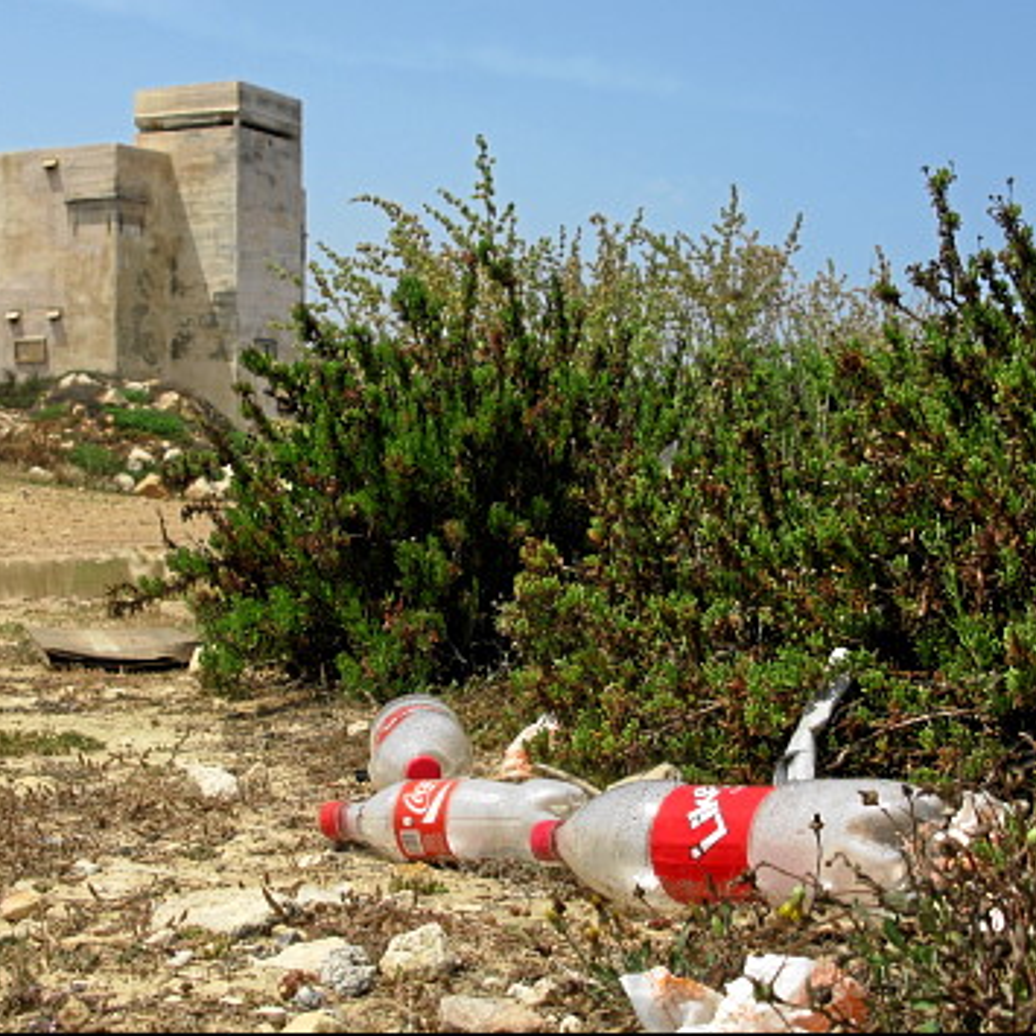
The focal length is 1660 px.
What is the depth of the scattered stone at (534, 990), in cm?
299.6
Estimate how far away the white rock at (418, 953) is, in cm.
315.8
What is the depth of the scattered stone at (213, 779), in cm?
485.5
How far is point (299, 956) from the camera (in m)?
3.244
